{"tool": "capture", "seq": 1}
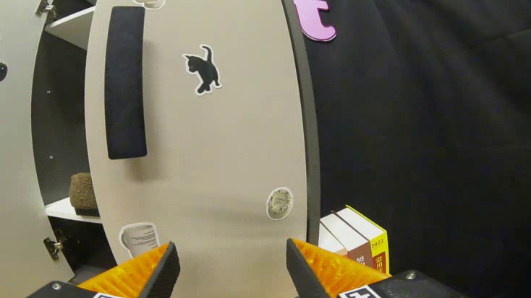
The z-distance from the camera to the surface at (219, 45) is 11 inches.
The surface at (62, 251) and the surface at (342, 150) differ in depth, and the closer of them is the surface at (62, 251).
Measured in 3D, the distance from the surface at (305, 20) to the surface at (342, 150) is 25 inches.
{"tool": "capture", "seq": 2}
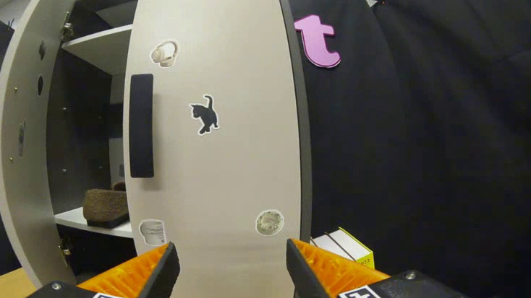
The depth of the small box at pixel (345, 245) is 18 inches.
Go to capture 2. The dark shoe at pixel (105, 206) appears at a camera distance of 13 inches.
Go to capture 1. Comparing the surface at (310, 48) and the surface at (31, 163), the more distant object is the surface at (310, 48).
